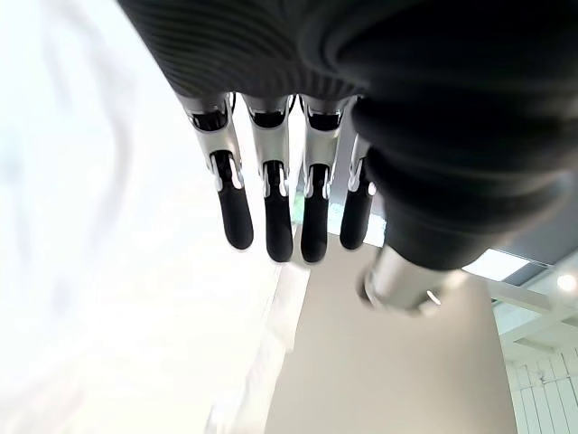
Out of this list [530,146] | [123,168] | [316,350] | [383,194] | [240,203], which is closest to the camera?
[530,146]

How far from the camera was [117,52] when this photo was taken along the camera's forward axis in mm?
307

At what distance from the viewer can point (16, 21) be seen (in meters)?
0.22

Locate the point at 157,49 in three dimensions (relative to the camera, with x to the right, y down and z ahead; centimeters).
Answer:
(-3.9, -5.2, 8.0)

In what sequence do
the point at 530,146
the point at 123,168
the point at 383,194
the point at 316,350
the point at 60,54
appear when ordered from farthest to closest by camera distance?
the point at 316,350, the point at 123,168, the point at 60,54, the point at 383,194, the point at 530,146

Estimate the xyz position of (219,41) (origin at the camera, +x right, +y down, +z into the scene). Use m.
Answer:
(-0.020, -0.050, 0.074)

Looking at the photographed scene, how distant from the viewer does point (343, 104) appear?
110mm

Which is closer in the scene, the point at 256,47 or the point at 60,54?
the point at 256,47

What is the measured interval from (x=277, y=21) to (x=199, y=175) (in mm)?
452

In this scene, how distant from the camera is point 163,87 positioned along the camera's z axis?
1.222 feet

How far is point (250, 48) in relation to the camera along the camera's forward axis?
0.244 ft

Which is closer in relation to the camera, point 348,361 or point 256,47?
point 256,47

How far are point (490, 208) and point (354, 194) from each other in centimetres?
7.3

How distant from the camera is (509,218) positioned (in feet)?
0.28

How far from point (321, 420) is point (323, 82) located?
3.899ft

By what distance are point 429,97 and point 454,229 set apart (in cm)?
4.5

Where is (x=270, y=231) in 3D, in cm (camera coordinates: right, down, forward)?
(-1.3, -0.1, 15.1)

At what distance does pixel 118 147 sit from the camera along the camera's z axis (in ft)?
1.14

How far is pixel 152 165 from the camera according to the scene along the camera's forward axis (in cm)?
39.9

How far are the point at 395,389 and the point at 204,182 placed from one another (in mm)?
1199

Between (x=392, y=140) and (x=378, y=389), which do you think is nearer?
(x=392, y=140)

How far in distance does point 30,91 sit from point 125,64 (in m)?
0.11

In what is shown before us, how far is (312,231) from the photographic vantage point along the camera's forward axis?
0.16 metres
